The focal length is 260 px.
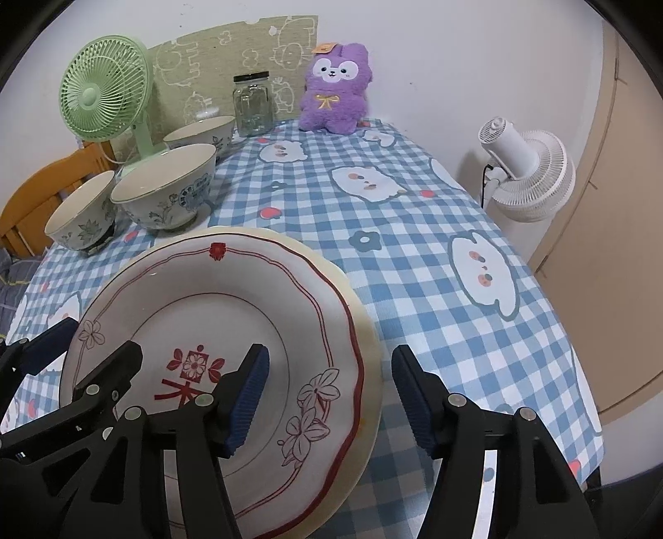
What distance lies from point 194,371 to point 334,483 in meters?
0.094

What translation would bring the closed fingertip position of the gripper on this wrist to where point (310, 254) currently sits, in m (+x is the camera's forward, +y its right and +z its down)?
(0.011, -0.011, -0.053)

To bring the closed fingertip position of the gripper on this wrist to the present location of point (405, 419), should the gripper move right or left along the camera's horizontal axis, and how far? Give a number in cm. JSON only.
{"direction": "right", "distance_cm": 4.3}

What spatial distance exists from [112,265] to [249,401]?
0.252 metres

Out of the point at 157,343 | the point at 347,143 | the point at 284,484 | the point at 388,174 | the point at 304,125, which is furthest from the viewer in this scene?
the point at 304,125

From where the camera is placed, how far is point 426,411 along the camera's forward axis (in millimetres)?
71

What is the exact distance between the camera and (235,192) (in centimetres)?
28.3

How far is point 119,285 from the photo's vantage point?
129 millimetres

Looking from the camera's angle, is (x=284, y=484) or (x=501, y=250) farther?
(x=501, y=250)

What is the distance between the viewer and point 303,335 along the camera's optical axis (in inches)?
4.64

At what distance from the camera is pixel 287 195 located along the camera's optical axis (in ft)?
0.902

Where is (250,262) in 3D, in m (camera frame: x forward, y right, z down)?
(0.144, -0.046, -0.013)

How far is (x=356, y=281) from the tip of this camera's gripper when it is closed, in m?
0.077

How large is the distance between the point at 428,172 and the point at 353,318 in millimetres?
313

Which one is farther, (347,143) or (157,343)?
(347,143)

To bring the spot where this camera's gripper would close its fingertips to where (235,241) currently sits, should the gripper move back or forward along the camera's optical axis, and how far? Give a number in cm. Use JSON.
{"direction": "forward", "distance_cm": 2.1}

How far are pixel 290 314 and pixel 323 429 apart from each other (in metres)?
0.061

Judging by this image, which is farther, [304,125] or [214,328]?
[304,125]

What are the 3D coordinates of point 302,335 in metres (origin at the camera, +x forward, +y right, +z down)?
(0.119, -0.013, 0.024)

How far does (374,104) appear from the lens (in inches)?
19.46

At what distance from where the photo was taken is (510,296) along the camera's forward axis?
0.184 m

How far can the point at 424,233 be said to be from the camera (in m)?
0.235

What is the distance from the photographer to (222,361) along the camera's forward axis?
12.6 centimetres

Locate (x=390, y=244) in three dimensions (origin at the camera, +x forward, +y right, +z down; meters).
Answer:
(0.223, 0.055, -0.037)

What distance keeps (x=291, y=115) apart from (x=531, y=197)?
0.597 m

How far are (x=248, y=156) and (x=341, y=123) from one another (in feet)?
0.639

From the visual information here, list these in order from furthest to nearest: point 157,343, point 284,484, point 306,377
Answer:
point 157,343, point 306,377, point 284,484
